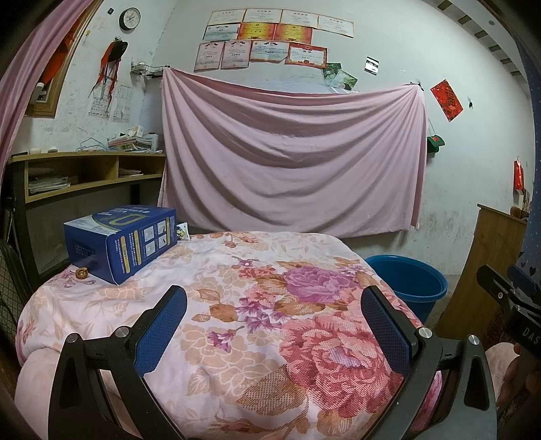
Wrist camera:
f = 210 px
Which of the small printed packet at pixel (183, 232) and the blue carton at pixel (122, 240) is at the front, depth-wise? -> The blue carton
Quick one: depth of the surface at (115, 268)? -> About 212 mm
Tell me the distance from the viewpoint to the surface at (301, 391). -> About 121 mm
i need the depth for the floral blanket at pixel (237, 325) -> About 199 mm
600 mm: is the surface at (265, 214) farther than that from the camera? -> Yep
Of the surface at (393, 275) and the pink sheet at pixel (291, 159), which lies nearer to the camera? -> The surface at (393, 275)
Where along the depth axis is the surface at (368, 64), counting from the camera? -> About 1017 mm
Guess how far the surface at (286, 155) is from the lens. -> About 1181 mm
